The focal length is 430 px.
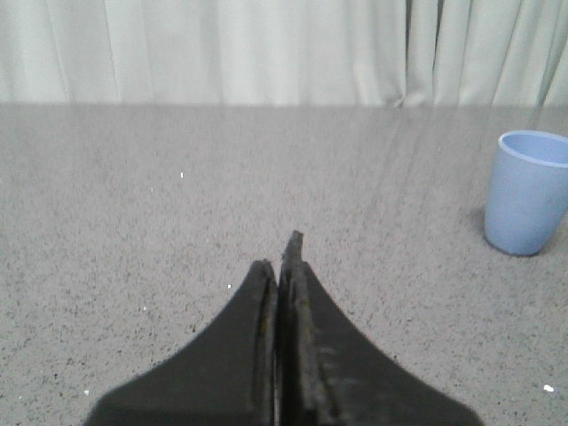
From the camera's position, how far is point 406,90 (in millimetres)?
824

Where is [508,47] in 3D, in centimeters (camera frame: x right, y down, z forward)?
(41.0, -26.6, 80.2)

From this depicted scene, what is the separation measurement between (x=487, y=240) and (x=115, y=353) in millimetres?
367

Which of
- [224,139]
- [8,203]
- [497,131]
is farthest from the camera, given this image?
[497,131]

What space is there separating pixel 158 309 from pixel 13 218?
0.226m

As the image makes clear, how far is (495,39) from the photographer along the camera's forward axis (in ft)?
2.588

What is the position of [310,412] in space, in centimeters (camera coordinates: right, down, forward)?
(0.4, 3.2, 6.4)

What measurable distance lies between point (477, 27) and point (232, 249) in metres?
0.634

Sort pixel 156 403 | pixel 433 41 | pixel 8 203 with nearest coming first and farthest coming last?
1. pixel 156 403
2. pixel 8 203
3. pixel 433 41

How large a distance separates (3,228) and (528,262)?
531mm

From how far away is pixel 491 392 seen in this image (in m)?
0.301

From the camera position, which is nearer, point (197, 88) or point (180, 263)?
point (180, 263)

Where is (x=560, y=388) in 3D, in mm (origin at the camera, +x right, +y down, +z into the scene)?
(193, 137, 306)

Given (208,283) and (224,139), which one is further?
(224,139)

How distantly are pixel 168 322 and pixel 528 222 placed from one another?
0.335 meters

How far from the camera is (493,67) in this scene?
81.7 cm

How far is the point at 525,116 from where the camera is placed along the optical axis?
2.640 feet

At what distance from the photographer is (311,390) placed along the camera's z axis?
0.220 ft

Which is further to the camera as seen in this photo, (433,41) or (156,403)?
(433,41)

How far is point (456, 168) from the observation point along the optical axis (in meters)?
0.610

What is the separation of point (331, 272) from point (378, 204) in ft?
0.473

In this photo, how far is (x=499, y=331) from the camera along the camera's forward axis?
350 mm

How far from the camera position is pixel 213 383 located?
0.062 m
